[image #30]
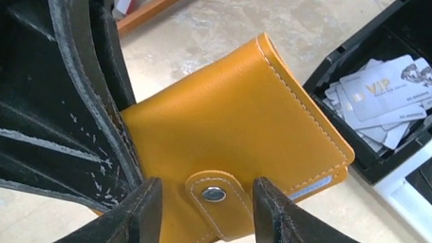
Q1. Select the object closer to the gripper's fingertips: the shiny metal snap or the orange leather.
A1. The shiny metal snap

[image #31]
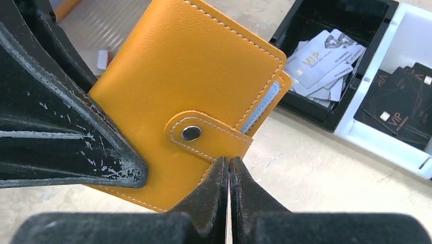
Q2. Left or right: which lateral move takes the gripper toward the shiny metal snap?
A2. Left

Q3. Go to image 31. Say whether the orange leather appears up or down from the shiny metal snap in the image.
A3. Up

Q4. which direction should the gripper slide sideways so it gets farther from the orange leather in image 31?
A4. Right

